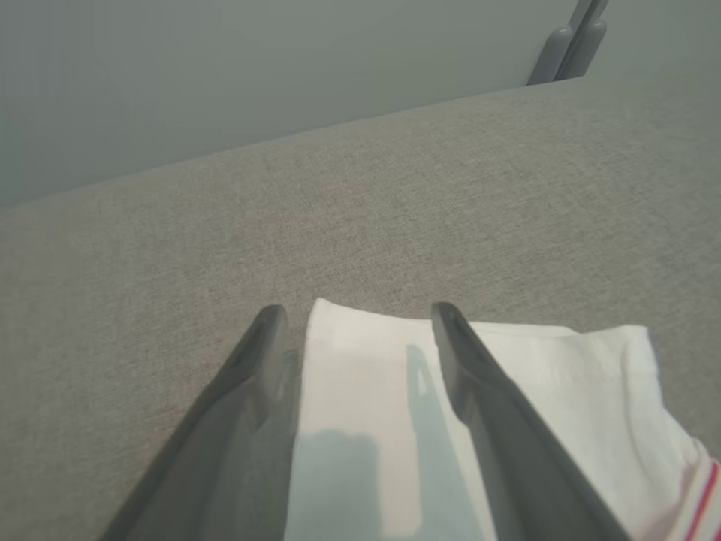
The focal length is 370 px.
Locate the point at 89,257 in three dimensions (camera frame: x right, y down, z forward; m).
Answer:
(-0.119, -0.006, 0.162)

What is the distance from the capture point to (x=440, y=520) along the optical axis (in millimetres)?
108

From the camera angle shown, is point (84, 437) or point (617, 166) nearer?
point (84, 437)

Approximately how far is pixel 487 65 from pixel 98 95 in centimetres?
51.5

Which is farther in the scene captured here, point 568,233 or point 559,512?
point 568,233

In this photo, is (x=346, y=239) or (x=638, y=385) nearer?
(x=638, y=385)

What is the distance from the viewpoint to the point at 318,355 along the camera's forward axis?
132mm

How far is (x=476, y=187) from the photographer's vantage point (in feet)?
0.636

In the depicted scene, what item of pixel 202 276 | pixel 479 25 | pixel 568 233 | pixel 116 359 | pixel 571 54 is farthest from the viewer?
pixel 571 54

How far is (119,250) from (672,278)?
9.99 inches

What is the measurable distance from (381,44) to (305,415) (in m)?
0.482

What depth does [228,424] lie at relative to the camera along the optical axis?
0.222 feet

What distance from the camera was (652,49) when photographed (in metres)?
0.664

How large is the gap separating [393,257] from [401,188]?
0.149 ft

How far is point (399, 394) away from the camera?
12.8 centimetres

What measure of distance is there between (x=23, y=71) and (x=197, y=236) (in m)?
0.354

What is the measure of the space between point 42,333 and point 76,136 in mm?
388

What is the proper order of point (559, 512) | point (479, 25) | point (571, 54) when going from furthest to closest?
point (571, 54) → point (479, 25) → point (559, 512)

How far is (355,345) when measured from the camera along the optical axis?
0.136 metres

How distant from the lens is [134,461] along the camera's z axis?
0.115 meters

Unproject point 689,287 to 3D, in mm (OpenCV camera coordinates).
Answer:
(153, 8, 164)

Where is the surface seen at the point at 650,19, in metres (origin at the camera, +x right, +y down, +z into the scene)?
(0.484, -0.420, 0.598)

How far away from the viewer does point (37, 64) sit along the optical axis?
0.350 meters
